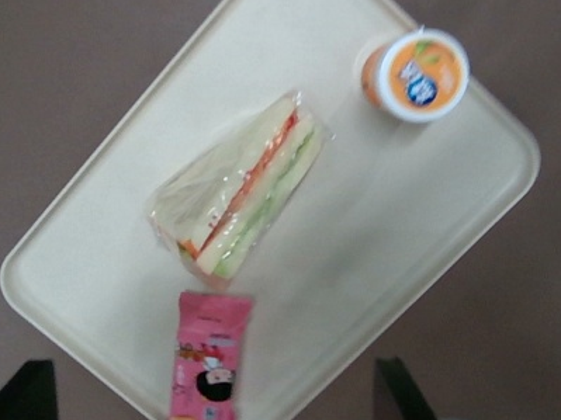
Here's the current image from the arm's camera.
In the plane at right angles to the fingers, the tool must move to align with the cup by 10.6 cm right and 9.2 cm up.
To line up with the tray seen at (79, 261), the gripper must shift left.
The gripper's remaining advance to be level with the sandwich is 24.7 cm.
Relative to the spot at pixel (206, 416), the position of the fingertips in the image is higher.
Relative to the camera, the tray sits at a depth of 44.5 cm.
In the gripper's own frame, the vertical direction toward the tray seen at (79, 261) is down.
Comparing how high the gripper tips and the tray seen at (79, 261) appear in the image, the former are lower.
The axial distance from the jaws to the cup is 18.6 cm.
